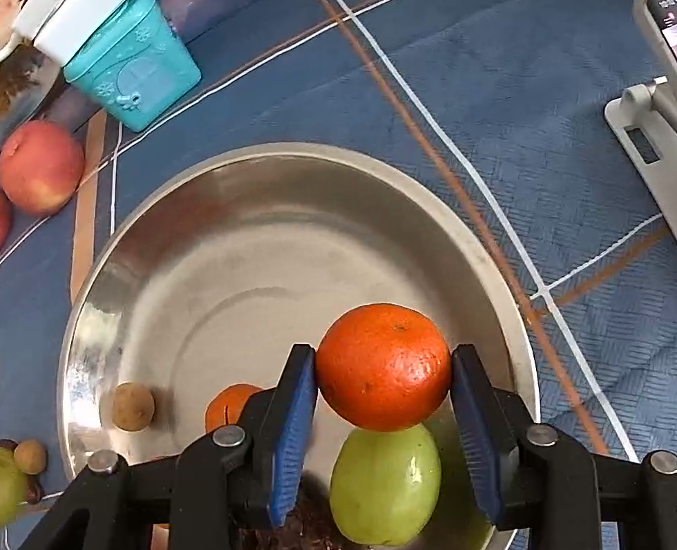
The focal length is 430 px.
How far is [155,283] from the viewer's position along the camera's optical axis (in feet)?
0.721

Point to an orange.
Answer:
(383,365)

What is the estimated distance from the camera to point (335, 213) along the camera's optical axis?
190 mm

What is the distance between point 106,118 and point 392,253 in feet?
0.984

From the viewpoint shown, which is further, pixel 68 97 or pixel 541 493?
pixel 68 97

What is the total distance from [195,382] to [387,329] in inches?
5.18

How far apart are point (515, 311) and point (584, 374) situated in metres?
0.047

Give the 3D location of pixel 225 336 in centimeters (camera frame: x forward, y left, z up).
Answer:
(20.4, 5.6, -3.1)

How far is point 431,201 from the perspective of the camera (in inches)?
6.00

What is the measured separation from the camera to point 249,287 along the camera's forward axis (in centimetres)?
20.7

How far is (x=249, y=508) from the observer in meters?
0.066

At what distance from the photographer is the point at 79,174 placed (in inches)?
11.50

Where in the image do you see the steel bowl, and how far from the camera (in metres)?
(119,257), 0.209 metres

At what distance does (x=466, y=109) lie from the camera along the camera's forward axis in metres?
0.195

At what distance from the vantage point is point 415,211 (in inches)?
6.18

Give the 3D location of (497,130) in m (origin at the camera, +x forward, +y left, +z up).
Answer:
(0.185, -0.076, 0.069)

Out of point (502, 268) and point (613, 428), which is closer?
point (613, 428)

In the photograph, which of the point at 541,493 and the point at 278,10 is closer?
the point at 541,493

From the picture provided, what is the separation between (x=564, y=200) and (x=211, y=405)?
174 mm
